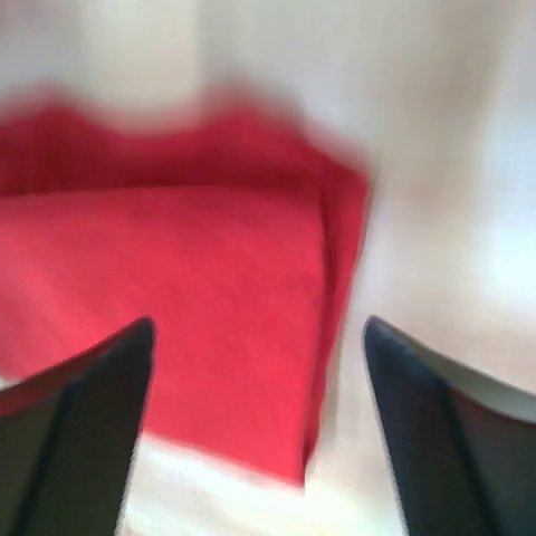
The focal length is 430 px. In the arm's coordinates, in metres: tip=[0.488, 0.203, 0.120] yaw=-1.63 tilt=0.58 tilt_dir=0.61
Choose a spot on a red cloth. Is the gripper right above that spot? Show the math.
Red cloth: pixel (237, 254)
Going straight down, the gripper lands at: (323, 245)
Gap right in the picture ≈ -0.046 m
Gap up in the picture ≈ -0.010 m
Picture right, in the arm's axes = (cos(yaw), sin(yaw)) = (cos(-1.63), sin(-1.63)) = (-0.059, -0.998)
Picture up, in the arm's axes = (-sin(yaw), cos(yaw)) = (0.998, -0.059)
Move = gap right × picture right + gap up × picture up = -0.046 × (-0.059, -0.998) + (-0.010) × (0.998, -0.059) = (-0.007, 0.046) m
Goal = tip + move = (0.488, 0.203) + (-0.007, 0.046) = (0.481, 0.249) m
Length of the move = √((-0.007)² + 0.046²) = 0.047 m
Lined up (within 0.02 m)? 0.047 ≥ 0.02, so no
